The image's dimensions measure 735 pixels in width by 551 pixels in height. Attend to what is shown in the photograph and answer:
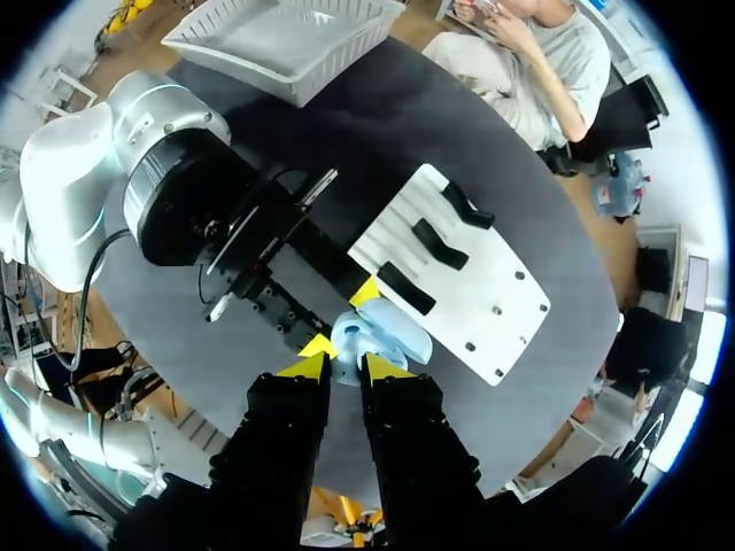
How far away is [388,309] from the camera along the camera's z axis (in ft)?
0.40

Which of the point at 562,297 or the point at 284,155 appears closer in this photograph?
the point at 284,155

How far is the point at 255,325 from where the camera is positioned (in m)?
0.28

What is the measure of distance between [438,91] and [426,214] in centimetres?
20.4

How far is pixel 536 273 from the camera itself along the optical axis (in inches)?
11.65

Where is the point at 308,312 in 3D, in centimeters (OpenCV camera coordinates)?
(-2.9, 2.8, 15.0)

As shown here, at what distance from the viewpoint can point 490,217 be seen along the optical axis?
24.2 cm

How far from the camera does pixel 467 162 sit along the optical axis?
0.28 m

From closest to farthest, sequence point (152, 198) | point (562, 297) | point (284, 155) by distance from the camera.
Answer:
1. point (152, 198)
2. point (284, 155)
3. point (562, 297)

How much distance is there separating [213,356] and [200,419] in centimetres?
38.2

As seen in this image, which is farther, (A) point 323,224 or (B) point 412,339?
(A) point 323,224

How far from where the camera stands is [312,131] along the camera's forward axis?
0.884 feet

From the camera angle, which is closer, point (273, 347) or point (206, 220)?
point (206, 220)

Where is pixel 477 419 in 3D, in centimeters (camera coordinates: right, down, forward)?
(20.0, 24.7, 30.2)

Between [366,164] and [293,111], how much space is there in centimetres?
12.6

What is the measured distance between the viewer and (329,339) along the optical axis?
14.1 cm

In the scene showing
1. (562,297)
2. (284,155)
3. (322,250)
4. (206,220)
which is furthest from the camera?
(562,297)

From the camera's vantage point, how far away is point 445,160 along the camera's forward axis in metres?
0.28

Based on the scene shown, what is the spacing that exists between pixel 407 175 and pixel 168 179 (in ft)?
0.86

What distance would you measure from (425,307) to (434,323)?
0.05 meters

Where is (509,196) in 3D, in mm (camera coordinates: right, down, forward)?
(224, -103, 289)

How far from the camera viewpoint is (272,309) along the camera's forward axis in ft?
0.47

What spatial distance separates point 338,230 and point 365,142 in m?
0.12
